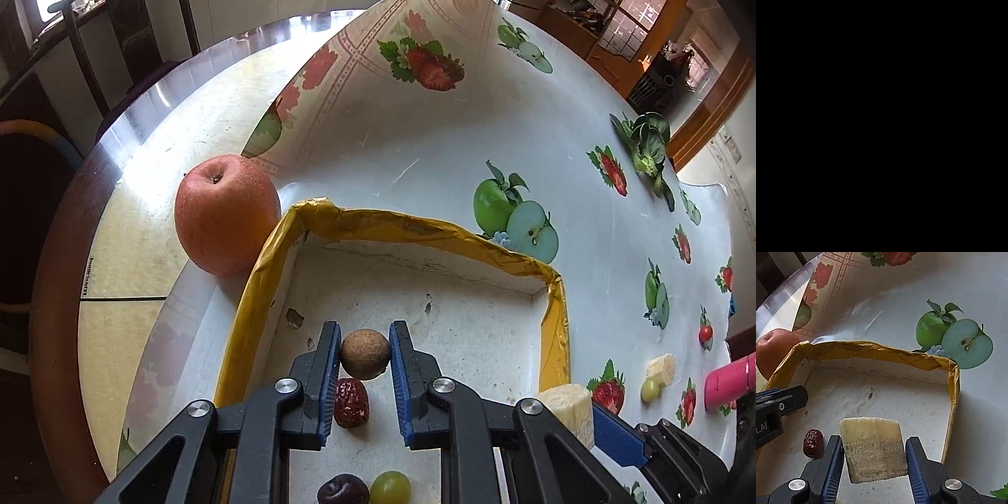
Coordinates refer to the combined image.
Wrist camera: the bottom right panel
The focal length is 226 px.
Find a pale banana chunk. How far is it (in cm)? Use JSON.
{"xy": [874, 450], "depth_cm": 11.1}
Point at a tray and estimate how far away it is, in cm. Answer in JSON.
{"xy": [951, 385], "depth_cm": 18.6}
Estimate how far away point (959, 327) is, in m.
0.236
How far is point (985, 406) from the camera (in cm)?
19.6
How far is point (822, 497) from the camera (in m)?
0.075
